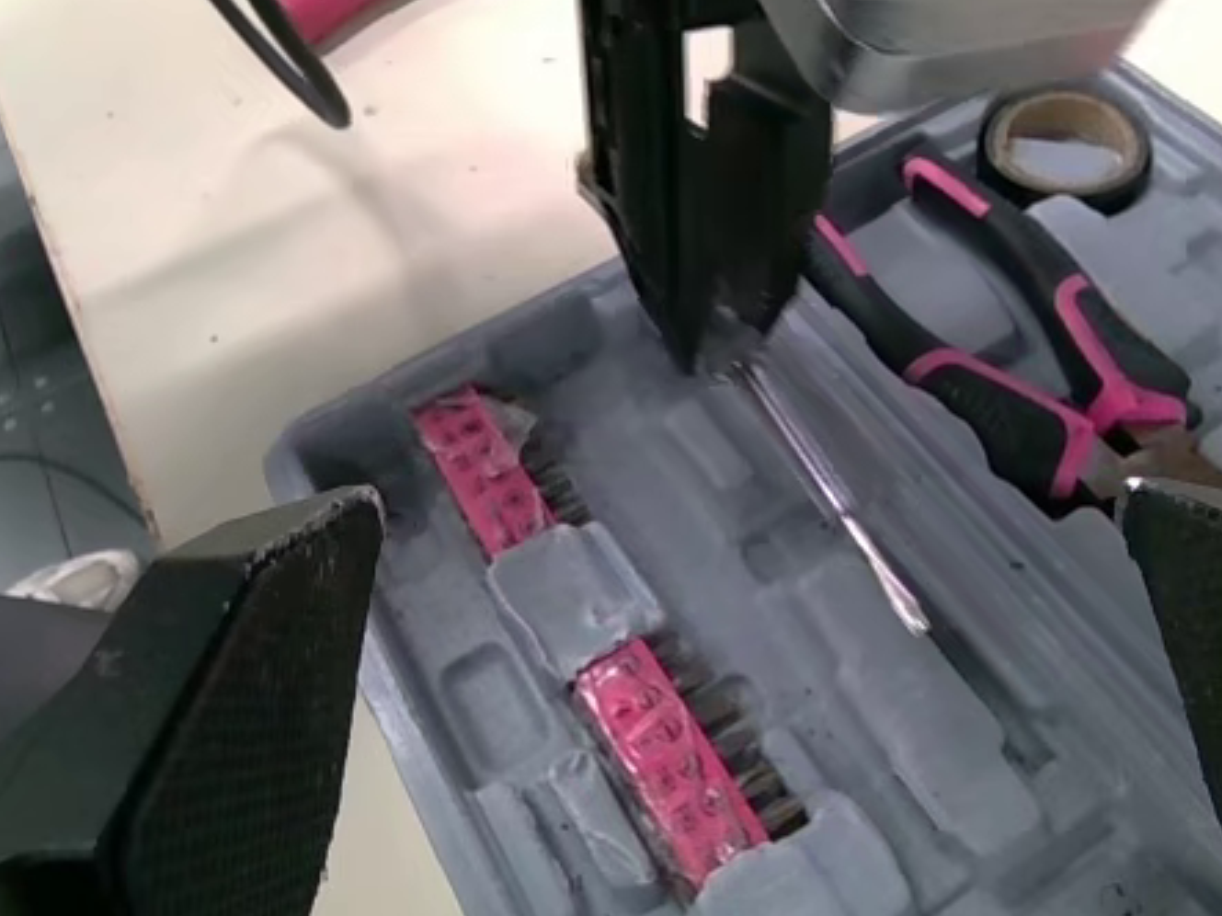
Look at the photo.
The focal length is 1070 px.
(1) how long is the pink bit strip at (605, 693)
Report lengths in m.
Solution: I make the pink bit strip at (605, 693) about 0.044m.
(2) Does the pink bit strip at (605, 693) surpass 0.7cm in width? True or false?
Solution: true
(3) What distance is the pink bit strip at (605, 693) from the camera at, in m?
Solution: That's 0.208m.
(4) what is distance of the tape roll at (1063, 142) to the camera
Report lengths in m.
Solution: About 0.291m from the camera.
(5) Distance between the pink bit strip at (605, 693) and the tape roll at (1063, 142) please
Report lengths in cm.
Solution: The distance is about 19.6cm.
